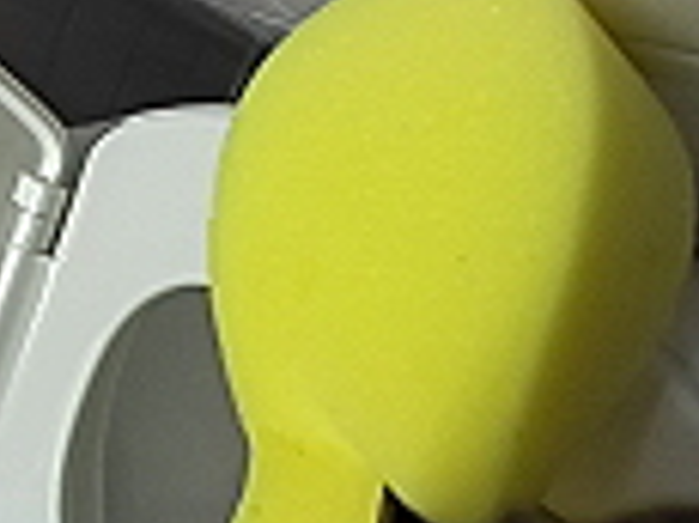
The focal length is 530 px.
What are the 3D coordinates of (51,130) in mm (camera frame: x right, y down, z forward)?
(-176, -77, 313)

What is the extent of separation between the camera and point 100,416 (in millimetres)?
343

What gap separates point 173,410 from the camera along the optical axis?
1.291ft

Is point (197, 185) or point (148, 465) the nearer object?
point (197, 185)

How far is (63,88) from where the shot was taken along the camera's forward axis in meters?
0.553

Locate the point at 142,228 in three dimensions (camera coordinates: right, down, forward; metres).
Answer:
(-0.115, -0.019, 0.296)

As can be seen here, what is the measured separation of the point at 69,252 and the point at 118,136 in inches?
3.03

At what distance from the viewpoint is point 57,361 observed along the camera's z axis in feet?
1.055

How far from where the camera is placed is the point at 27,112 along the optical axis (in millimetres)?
302

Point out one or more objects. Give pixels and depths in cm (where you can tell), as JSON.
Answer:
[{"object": "sponge", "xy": [464, 246]}, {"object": "seat", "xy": [136, 228], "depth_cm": 29.8}]

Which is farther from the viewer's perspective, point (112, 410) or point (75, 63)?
point (75, 63)

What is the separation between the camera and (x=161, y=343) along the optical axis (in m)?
0.351

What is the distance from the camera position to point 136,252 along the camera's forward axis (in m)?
0.297

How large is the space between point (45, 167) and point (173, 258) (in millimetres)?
112

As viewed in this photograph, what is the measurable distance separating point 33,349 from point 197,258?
140 millimetres

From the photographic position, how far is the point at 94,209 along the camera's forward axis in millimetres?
315

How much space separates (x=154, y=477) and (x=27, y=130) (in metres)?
0.262

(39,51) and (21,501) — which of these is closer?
(21,501)
